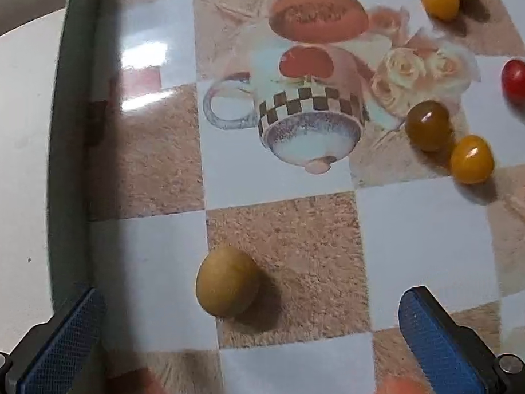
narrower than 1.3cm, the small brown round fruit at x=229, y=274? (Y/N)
N

